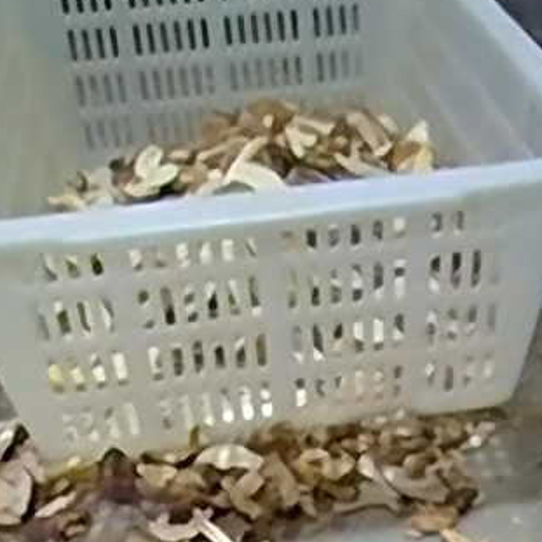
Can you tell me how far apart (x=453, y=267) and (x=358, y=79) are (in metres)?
0.527

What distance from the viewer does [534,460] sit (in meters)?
0.680

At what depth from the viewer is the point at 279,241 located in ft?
2.012

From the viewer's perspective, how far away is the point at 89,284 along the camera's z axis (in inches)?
24.49

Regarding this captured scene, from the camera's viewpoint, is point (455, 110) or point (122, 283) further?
point (455, 110)

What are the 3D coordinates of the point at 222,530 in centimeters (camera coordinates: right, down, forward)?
(-2.8, 14.5, 61.8)

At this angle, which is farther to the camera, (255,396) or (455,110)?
(455,110)

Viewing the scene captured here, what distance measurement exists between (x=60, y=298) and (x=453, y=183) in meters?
0.224

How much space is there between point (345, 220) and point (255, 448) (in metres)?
0.161

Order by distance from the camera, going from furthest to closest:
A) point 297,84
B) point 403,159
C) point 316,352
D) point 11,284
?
point 297,84, point 403,159, point 316,352, point 11,284

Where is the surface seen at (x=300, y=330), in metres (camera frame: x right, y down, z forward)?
(0.018, 0.035, 0.666)

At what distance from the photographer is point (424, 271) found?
2.107 ft

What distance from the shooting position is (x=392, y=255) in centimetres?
63.5

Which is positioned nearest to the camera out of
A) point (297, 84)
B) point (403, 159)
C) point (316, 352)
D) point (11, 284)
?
point (11, 284)

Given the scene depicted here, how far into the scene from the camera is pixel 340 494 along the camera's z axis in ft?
2.148

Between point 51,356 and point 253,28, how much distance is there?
0.559 meters

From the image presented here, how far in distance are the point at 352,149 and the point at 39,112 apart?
0.345 metres

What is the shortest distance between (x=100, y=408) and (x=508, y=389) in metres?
0.265

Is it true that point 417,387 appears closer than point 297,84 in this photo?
Yes

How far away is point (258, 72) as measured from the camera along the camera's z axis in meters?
1.129

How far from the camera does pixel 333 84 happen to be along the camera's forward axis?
44.77 inches

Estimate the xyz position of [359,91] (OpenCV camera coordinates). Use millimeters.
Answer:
(90, -180, 1139)

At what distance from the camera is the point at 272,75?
3.712ft
